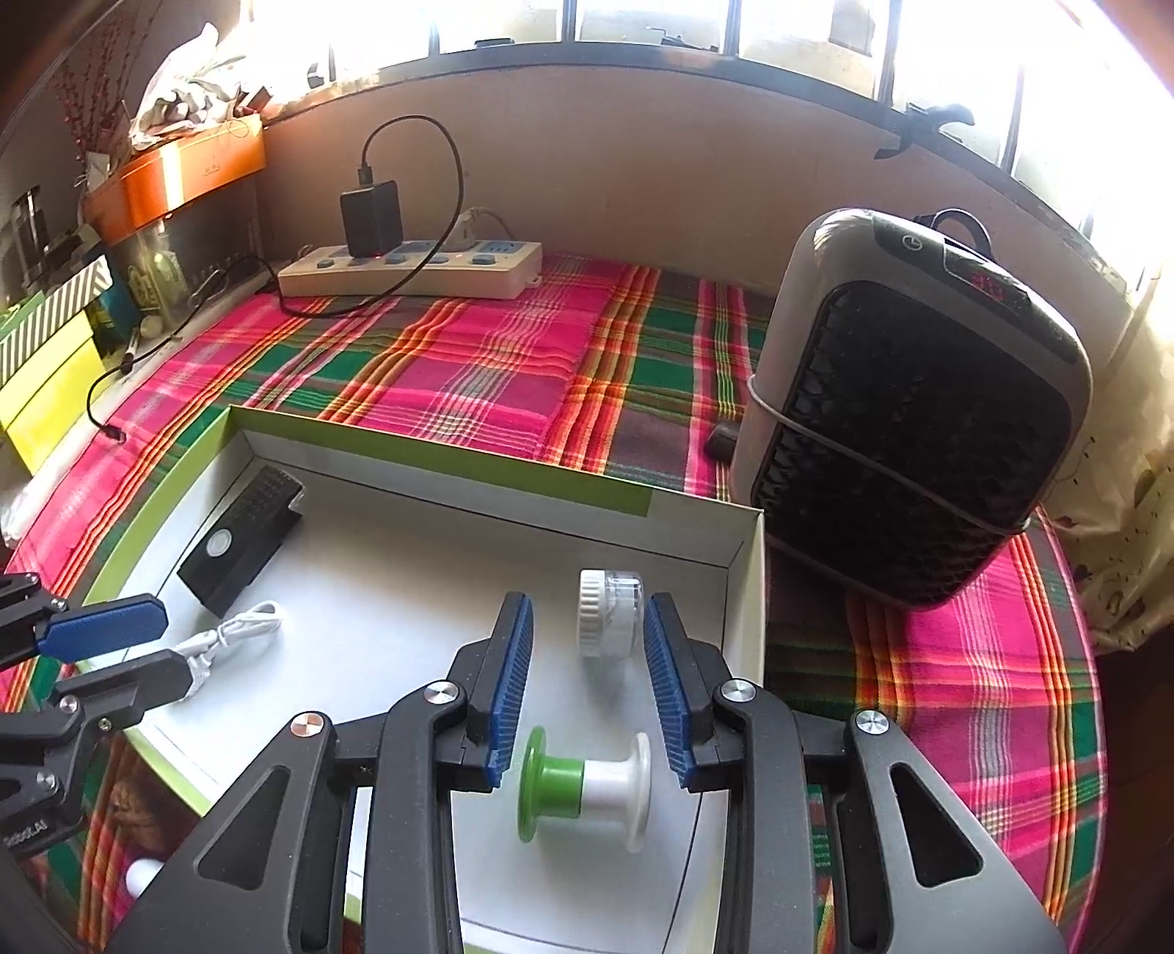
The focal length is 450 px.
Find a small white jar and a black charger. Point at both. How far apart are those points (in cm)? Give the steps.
Small white jar: pixel (608, 616), depth: about 12.3 cm
Black charger: pixel (370, 217), depth: about 30.0 cm
Gap across the image: about 32.7 cm
Depth gap = 30.0 - 12.3 = 17.7 cm
Straight-line distance = sqrt(gap across the image^2 + depth gap^2) = sqrt(32.7^2 + 17.7^2) = 37.2 cm
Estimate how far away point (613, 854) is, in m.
0.10
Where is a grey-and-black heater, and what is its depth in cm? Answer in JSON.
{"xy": [910, 410], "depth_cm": 10.4}
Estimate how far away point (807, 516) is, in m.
0.14
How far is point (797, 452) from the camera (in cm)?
13.4
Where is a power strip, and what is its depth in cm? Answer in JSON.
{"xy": [406, 261], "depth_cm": 31.6}
